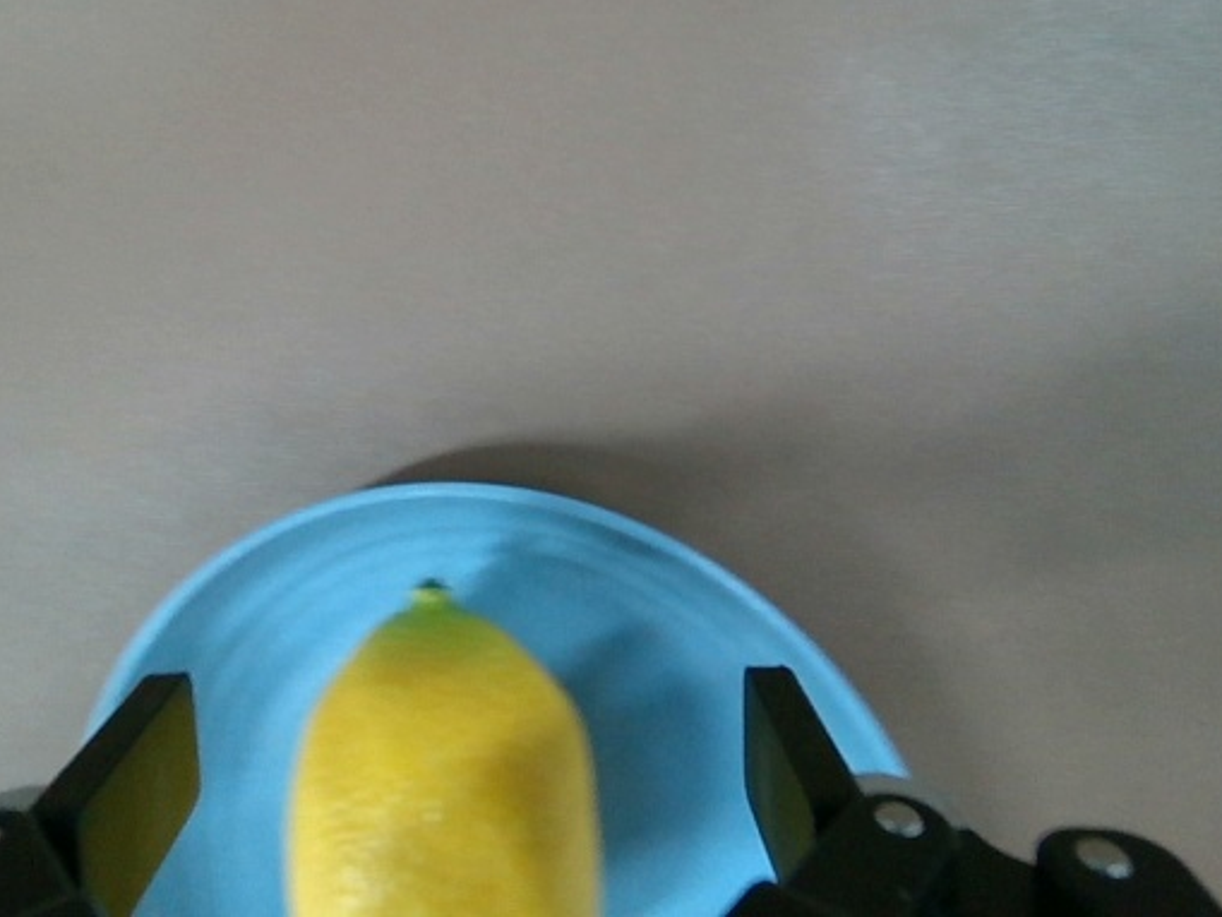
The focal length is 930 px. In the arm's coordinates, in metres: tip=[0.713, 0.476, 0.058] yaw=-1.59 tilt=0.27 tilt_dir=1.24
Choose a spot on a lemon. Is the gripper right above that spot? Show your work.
Lemon: pixel (445, 786)
Where the gripper would land: (478, 676)
Gap right in the image ≈ -0.002 m
Gap up in the image ≈ -0.014 m
Image right, in the arm's axes = (cos(yaw), sin(yaw)) = (cos(-1.59), sin(-1.59)) = (-0.019, -1.000)
Image up, in the arm's axes = (-sin(yaw), cos(yaw)) = (1.000, -0.019)
Move = gap right · image right + gap up · image up = -0.002 · (-0.019, -1.000) + (-0.014) · (1.000, -0.019) = (-0.014, 0.002) m
Target = tip + move = (0.713, 0.476) + (-0.014, 0.002) = (0.699, 0.478) m
Length of the move = √((-0.014)² + 0.002²) = 0.014 m
Lined up (within 0.02 m)? 0.014 < 0.02, so yes
